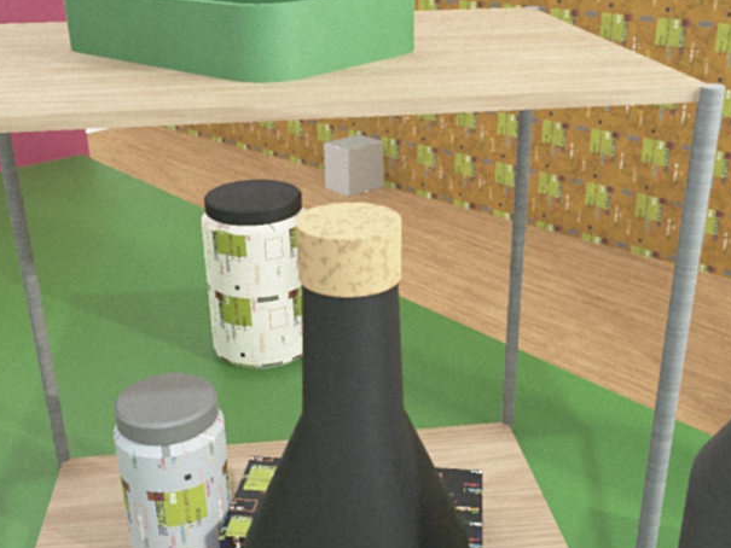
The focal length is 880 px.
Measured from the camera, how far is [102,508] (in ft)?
1.947

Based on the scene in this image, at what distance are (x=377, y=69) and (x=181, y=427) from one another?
236 millimetres

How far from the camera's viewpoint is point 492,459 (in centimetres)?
63.7

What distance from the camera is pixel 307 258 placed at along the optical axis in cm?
24.5

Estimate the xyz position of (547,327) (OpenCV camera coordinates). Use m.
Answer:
(0.576, 0.170, 2.782)

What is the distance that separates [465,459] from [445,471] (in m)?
0.070

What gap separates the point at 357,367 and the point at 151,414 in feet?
0.917

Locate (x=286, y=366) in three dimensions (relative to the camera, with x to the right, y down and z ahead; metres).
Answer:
(-0.069, 0.081, 0.776)

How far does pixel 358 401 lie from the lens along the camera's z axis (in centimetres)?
25.7

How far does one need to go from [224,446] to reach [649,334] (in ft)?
7.885

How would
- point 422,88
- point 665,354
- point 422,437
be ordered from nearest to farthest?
point 422,88 < point 665,354 < point 422,437

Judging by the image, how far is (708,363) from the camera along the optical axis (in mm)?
2559

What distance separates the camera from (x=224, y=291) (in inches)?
29.29

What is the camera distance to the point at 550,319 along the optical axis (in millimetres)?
2835

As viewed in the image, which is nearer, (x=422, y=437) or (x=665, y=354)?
(x=665, y=354)

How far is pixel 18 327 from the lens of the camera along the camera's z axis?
85.2cm

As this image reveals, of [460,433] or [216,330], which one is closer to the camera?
[460,433]

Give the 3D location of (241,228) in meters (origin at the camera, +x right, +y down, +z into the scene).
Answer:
(-0.101, -0.037, 0.717)

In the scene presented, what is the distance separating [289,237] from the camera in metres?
0.730

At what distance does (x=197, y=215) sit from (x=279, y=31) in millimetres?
805

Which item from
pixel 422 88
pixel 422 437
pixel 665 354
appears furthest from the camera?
pixel 422 437

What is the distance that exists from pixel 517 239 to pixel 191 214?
622 mm
